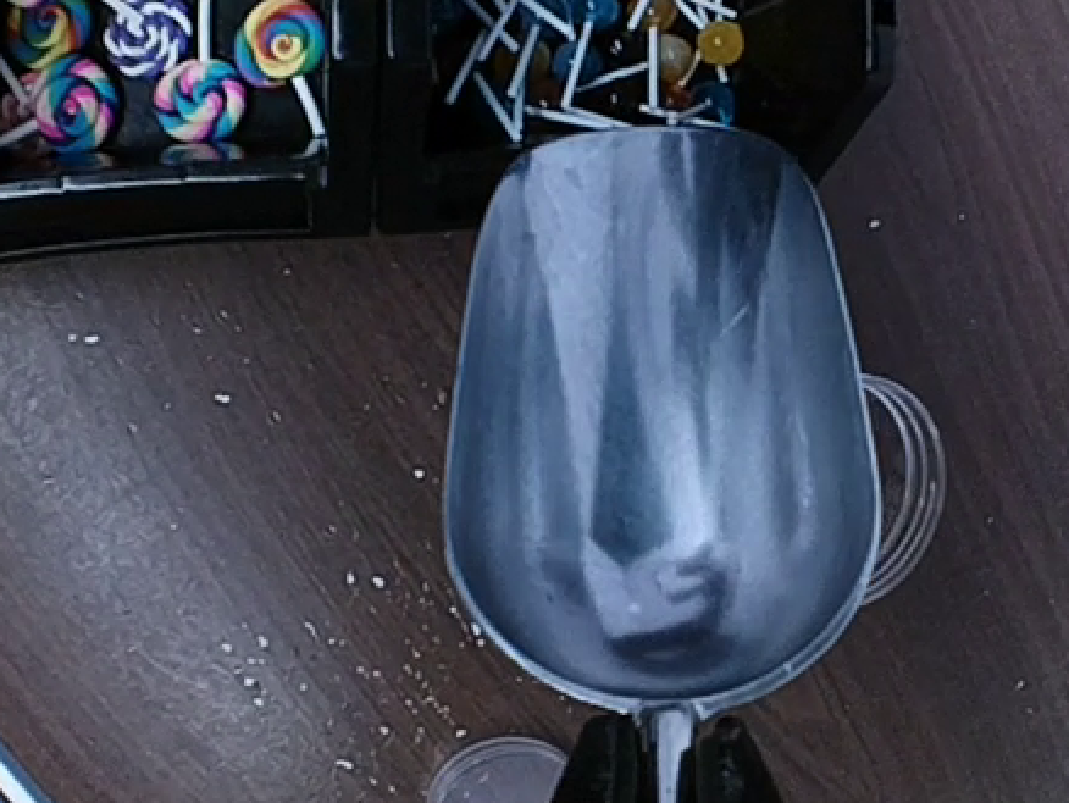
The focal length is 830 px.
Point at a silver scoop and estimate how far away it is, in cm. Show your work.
Position in the image: (667, 496)
Opposite edges: (445, 513), (877, 513)
Size in the image = 877 - 445 = 432 px
Physical size ≈ 5.5 cm
Depth = focal length × physical size / size in the image = 830 × 5.5 / 432 = 10.6 cm
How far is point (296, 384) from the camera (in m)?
0.26
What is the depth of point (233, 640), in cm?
24.7
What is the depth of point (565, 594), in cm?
10.1
